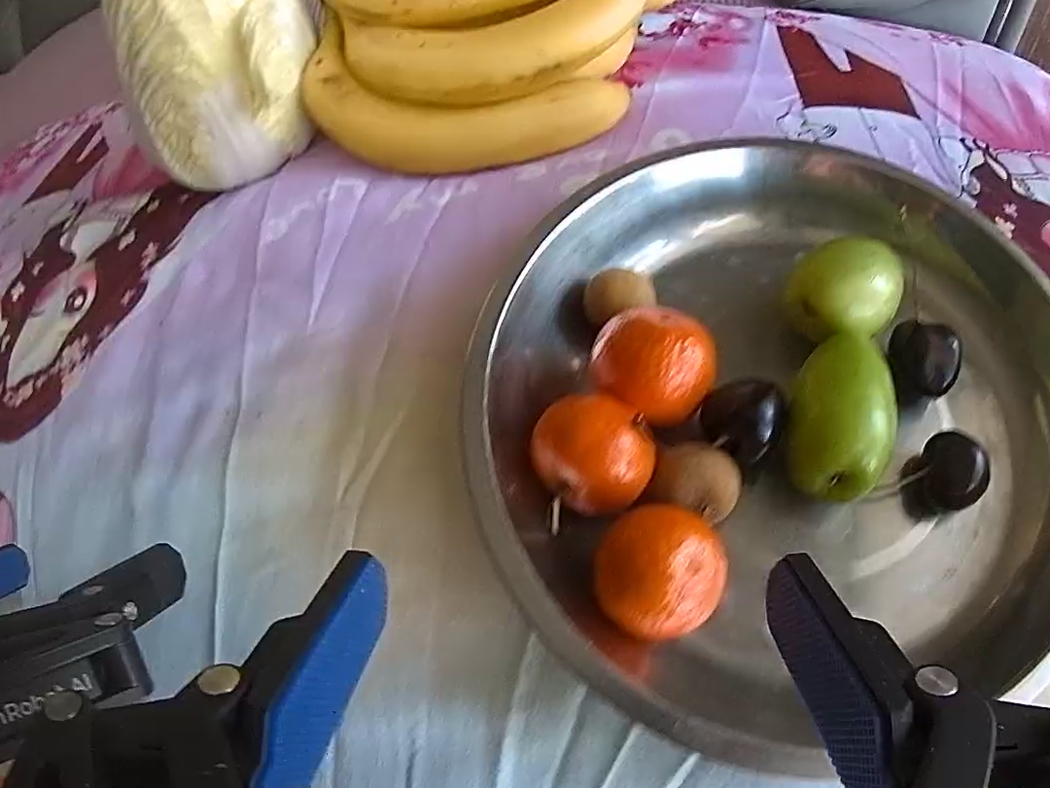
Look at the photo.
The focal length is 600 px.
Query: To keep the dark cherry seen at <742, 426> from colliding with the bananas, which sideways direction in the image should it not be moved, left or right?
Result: Left
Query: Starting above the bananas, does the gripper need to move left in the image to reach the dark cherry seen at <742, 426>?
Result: No
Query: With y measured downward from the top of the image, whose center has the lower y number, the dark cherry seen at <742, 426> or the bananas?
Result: The bananas
